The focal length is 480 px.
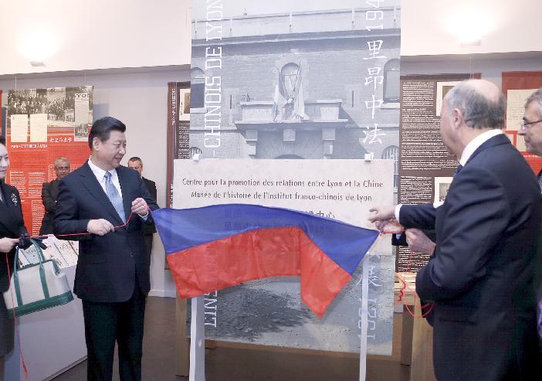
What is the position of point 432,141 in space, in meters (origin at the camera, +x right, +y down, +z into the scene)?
(1.81, -0.55, 5.39)

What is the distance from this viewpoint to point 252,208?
8.42 ft

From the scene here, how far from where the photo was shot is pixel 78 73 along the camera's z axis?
20.5 feet

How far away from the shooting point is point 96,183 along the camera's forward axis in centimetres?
264

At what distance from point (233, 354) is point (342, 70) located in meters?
2.62

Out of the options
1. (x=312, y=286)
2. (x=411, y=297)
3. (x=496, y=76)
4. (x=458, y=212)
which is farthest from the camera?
(x=496, y=76)

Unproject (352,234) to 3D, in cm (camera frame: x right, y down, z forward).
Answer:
(42, 23, 248)

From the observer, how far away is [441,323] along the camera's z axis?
1.65 m

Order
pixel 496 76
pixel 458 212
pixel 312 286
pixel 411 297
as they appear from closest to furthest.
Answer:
1. pixel 458 212
2. pixel 312 286
3. pixel 411 297
4. pixel 496 76

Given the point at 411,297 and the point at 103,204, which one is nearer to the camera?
the point at 103,204

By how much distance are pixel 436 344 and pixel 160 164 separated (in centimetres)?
501

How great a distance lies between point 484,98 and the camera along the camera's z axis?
1.68 metres

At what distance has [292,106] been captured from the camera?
2.84 meters

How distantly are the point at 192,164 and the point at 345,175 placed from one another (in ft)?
3.03

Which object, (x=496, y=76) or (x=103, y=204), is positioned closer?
(x=103, y=204)

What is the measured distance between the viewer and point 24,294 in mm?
2453

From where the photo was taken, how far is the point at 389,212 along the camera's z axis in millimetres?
2329

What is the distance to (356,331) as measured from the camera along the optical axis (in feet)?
8.93

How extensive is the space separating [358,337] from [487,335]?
4.08 feet

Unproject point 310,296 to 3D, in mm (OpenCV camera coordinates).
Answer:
(210, 560, 2502)

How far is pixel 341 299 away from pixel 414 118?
3.24 m

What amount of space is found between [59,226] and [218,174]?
0.94 meters

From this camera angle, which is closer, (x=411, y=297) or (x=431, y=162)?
(x=411, y=297)
